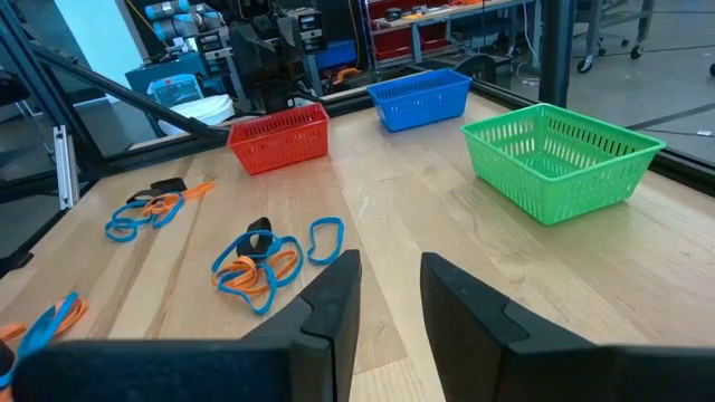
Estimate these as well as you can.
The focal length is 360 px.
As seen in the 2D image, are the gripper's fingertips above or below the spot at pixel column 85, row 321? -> above
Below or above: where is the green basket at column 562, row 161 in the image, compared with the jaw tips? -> above
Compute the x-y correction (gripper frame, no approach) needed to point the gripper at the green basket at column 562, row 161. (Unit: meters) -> 0.215 to the right, then 0.043 down
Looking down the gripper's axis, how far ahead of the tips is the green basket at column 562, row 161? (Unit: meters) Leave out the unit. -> 0.298
